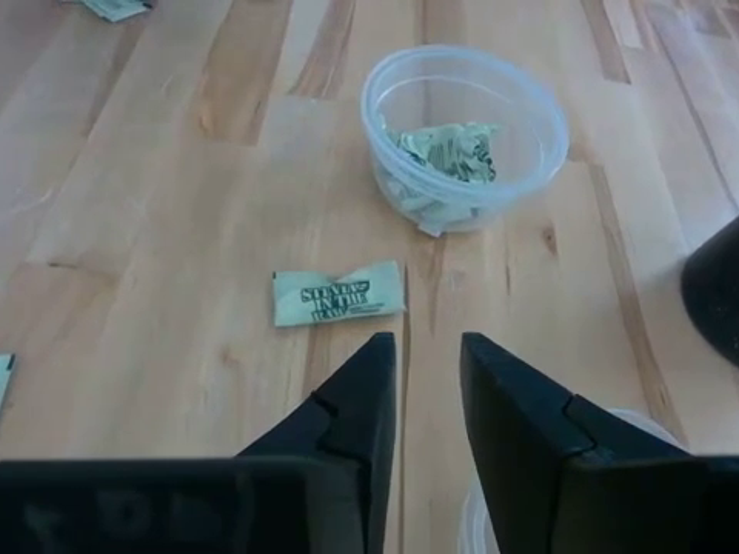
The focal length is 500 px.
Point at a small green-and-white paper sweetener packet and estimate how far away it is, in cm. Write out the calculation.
Pixel: (317, 299)
Opposite edges: (275, 299), (402, 287)
Size in pixels = sqrt((402 - 275)^2 + (299 - 287)^2) = 128 px
Physical size ≈ 6.1 cm
Distance from the camera = focal length * physical size / size in pixels = 500 * 6.1 / 128 = 23.8 cm
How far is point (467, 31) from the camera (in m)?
0.383
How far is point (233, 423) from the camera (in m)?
0.202
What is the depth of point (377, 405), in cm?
7.3
